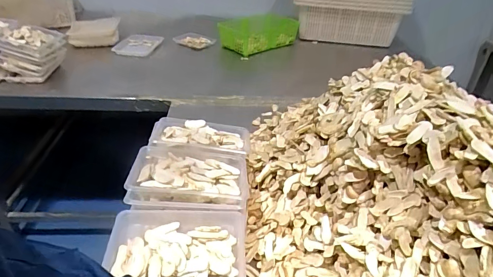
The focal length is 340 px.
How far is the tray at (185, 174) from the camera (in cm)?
64.5
